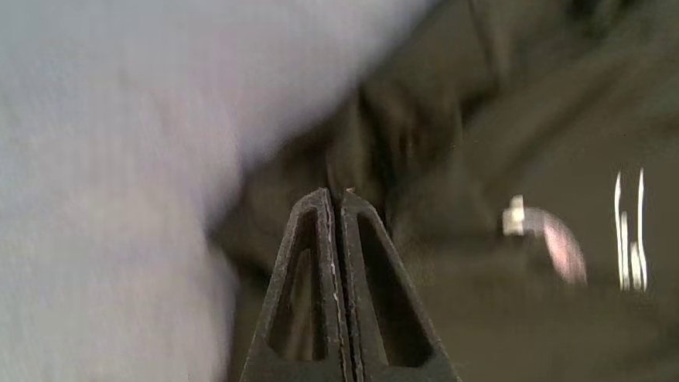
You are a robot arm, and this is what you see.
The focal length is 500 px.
Figure out whether the spot at pixel (366, 72) or the spot at pixel (223, 138) is nearer the camera. the spot at pixel (223, 138)
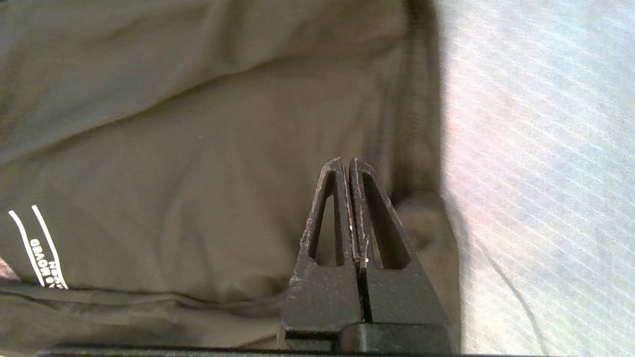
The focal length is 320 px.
Figure out whether the spot at pixel (258, 320) or the spot at pixel (145, 302) is nearer the camera. the spot at pixel (258, 320)
